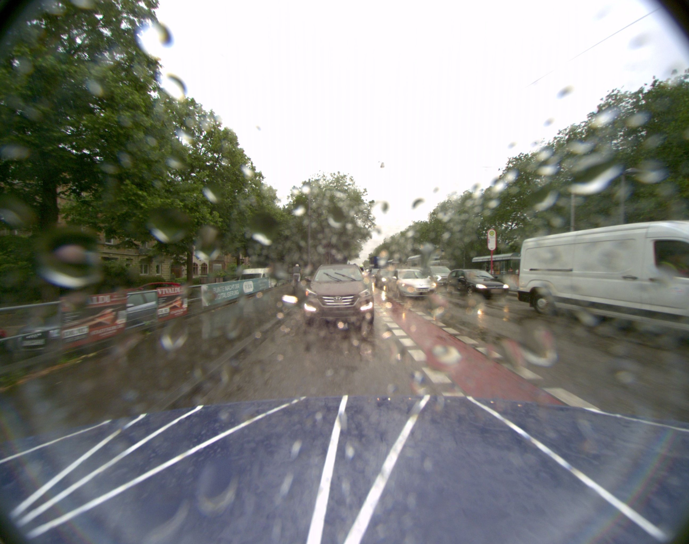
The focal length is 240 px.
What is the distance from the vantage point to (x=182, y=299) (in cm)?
683

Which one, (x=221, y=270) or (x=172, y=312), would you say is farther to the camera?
(x=221, y=270)

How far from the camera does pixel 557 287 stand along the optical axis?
22.4 feet

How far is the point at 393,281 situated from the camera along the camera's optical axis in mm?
12721

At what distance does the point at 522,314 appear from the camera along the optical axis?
26.3ft

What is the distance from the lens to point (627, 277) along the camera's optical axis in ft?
16.9

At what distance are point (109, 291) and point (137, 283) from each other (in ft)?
9.10

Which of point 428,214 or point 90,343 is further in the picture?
point 428,214

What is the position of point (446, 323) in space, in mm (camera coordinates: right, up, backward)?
(2899, -1403, -6946)

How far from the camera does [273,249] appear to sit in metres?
34.9

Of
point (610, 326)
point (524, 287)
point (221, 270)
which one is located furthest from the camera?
point (221, 270)

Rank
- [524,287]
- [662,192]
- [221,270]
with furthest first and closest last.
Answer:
[221,270]
[662,192]
[524,287]

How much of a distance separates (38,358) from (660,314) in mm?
13399

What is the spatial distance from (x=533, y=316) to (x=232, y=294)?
10.8m

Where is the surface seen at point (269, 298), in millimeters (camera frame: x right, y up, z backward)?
(-3889, -1215, -12264)

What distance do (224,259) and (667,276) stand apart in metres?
60.9

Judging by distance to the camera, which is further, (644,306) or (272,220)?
(272,220)

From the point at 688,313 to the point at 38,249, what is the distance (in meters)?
18.8

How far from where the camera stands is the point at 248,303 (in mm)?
11393

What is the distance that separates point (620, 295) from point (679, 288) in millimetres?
941

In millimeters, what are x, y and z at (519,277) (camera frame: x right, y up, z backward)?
(5959, -107, -8295)

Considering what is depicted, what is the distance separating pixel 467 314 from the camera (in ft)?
26.6

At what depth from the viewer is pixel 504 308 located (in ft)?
36.0
